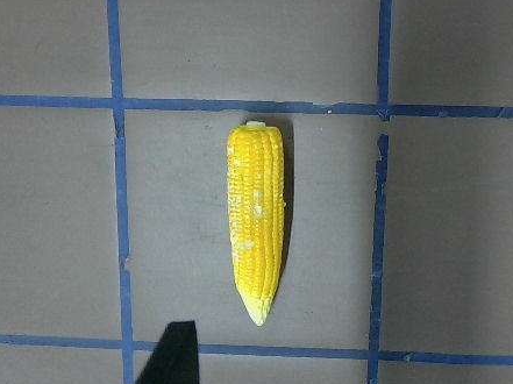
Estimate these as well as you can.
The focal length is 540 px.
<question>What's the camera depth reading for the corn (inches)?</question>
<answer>17.3 inches</answer>
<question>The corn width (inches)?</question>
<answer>1.8 inches</answer>
